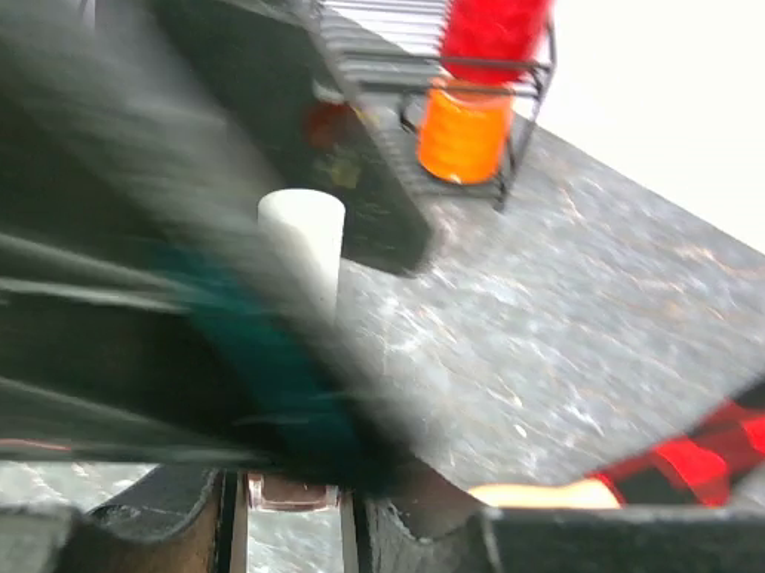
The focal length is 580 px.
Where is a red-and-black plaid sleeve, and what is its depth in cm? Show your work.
Pixel: (691, 468)
Edge pixels: (690, 431), (728, 498)
Apparent size = sqrt((728 - 690)^2 + (498 - 431)^2) = 77 px
Actual size: about 5.2 cm
Distance = focal length * actual size / apparent size = 580 * 5.2 / 77 = 39.2 cm
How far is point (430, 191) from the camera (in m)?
0.629
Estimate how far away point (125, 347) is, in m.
0.066
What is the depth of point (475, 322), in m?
0.535
